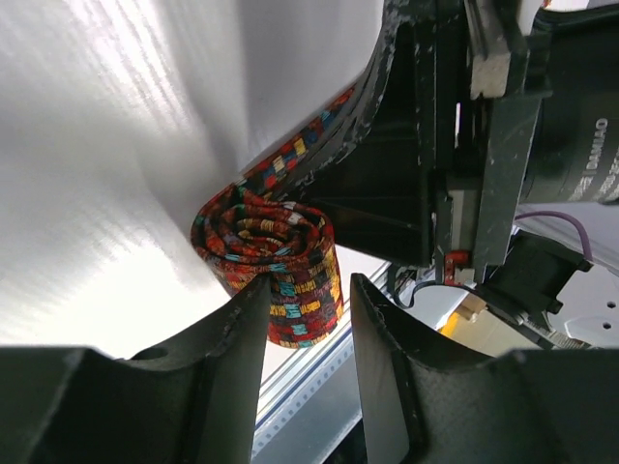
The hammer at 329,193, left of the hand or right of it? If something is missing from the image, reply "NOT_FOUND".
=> NOT_FOUND
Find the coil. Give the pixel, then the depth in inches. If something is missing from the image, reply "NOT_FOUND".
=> 276,255, 6 inches
